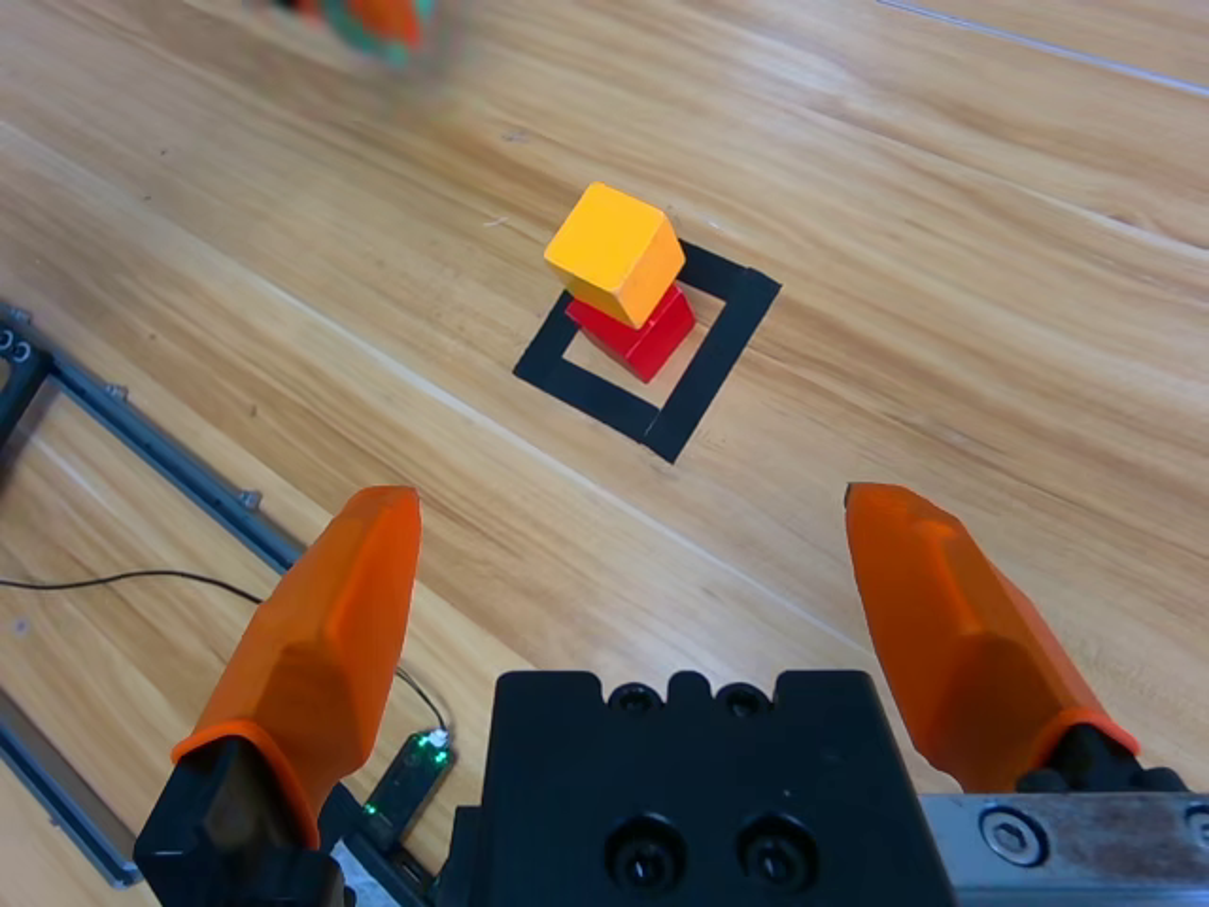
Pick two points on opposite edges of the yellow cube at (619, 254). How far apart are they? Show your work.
Physical size ~ 5.1 cm
Endpoints: (567, 219), (667, 287)
Apparent size = sqrt((667 - 567)**2 + (287 - 219)**2) = 121 px
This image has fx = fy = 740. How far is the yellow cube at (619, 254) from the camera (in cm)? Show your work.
Distance = focal length * physical size / apparent size = 740 * 5.1 / 121 = 31.2 cm
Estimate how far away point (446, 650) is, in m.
0.38
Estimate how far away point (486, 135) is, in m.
0.43
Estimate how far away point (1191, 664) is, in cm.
28.4
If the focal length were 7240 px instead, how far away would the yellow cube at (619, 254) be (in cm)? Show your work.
Distance = focal length * physical size / apparent size = 7240 * 5.1 / 121 = 305.2 cm
